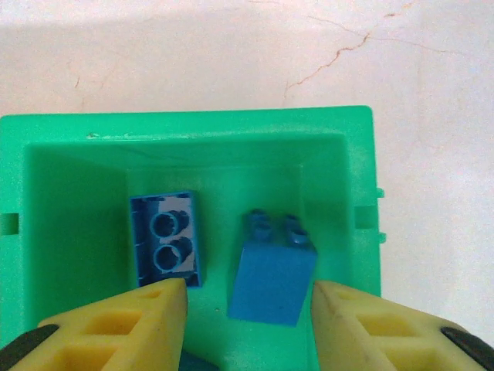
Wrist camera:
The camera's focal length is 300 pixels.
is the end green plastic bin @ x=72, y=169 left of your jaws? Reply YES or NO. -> YES
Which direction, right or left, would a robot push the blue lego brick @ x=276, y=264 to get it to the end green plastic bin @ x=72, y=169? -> Left
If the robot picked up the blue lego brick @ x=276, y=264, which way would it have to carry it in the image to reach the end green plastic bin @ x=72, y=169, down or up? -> Up
